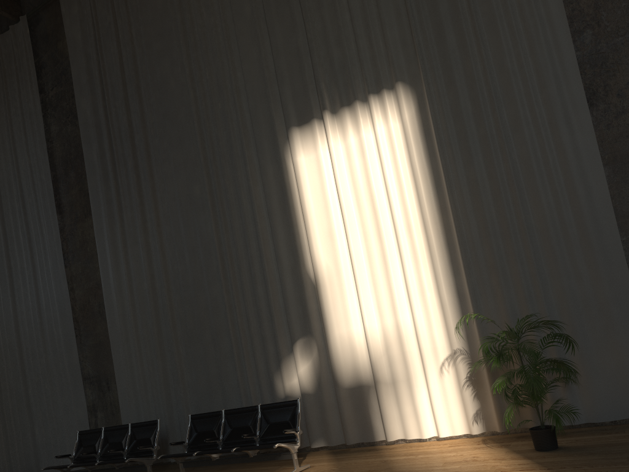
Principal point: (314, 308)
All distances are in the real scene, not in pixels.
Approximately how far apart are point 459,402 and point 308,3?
18.4 feet

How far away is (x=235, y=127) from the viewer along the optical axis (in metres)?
7.97

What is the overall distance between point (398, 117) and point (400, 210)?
1.17 m

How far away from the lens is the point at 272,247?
774 cm

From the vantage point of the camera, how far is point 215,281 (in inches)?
322

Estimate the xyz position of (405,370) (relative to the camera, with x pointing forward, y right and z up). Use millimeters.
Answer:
(6730, 1130, -763)

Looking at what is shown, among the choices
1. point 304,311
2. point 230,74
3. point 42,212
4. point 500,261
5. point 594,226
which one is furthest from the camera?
point 42,212

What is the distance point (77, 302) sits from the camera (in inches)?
391

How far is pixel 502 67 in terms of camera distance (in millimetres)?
6131

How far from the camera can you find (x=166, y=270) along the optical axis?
8622 millimetres

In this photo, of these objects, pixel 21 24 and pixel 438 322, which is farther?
pixel 21 24

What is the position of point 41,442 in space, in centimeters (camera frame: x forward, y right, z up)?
(1028, -520, -253)

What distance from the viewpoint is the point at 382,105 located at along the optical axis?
683cm

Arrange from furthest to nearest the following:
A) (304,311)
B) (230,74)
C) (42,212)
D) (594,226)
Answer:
(42,212), (230,74), (304,311), (594,226)

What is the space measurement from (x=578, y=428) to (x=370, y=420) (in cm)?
240

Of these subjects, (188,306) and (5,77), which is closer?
(188,306)

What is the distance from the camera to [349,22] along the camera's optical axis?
709cm

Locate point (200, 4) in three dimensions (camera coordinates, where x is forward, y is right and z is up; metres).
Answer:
(8.25, -1.74, 4.65)

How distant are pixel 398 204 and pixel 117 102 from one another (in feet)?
18.0

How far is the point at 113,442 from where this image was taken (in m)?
8.13

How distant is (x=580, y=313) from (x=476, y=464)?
80.0 inches

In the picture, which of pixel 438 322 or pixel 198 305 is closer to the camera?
pixel 438 322

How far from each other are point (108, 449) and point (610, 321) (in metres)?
6.96
